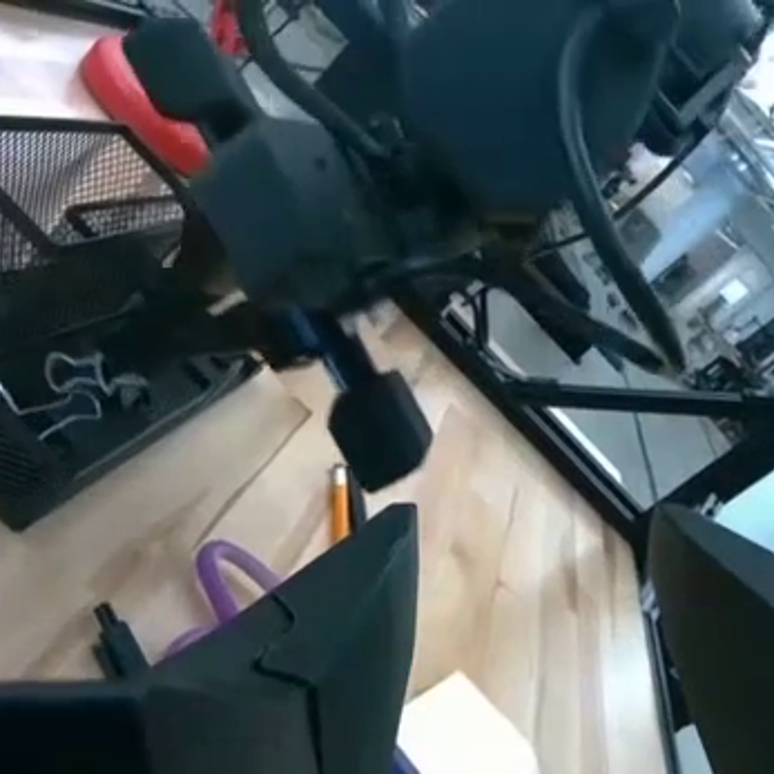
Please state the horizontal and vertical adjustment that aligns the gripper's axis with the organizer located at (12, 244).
18 cm left; 2 cm up
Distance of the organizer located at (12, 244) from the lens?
Roughly 27 cm
